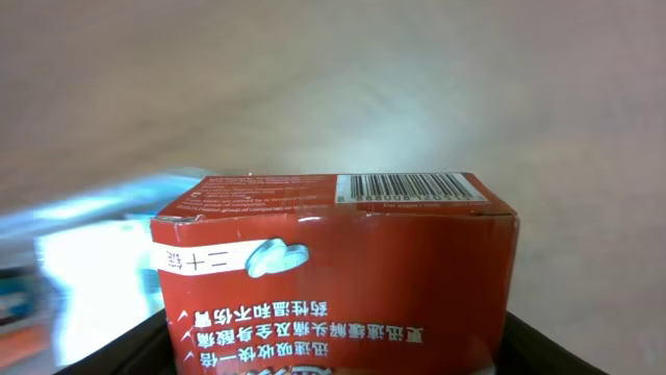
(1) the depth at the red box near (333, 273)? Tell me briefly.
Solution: Looks like 6.8 cm.
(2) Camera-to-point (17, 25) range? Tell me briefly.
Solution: Roughly 36.7 cm from the viewpoint.
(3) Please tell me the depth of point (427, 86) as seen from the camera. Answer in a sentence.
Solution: It's roughly 27.2 cm from the lens.
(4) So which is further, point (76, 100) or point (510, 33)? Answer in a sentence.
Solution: Point (76, 100) lies farther out.
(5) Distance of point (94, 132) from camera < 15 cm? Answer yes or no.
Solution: No
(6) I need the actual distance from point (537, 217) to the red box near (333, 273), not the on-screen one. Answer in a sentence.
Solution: The distance is about 23.9 cm.
